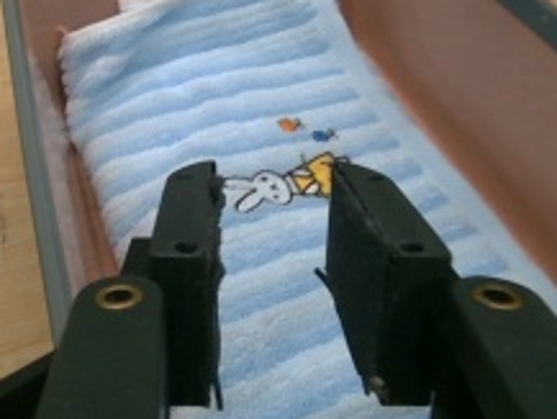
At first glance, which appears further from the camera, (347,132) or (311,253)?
(347,132)

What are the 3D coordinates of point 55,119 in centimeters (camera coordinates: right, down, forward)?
(-9.3, -3.7, 22.1)

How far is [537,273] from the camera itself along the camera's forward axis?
0.783 feet

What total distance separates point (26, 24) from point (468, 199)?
0.663ft

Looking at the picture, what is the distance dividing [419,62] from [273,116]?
0.08 meters

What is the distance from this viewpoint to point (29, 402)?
0.07 meters

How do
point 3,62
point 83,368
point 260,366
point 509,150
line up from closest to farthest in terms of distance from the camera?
point 83,368 < point 260,366 < point 509,150 < point 3,62

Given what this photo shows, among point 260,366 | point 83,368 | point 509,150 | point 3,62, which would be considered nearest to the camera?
point 83,368

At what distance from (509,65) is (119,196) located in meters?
0.17

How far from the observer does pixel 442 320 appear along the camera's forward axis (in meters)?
0.08

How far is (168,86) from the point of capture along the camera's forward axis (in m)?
0.27

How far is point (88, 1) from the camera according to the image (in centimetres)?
26.3

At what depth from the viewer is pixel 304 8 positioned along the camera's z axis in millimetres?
294

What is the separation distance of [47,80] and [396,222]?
0.682ft

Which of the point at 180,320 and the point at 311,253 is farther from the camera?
the point at 311,253

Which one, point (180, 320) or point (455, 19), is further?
point (455, 19)

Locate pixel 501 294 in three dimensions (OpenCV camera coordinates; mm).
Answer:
(28, 11, 75)

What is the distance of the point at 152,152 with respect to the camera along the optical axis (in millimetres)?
241

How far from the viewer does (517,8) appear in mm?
224

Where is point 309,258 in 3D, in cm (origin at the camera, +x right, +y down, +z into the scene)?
(1.1, 1.9, 22.0)

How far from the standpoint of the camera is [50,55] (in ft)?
0.82

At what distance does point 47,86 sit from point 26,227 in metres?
0.06
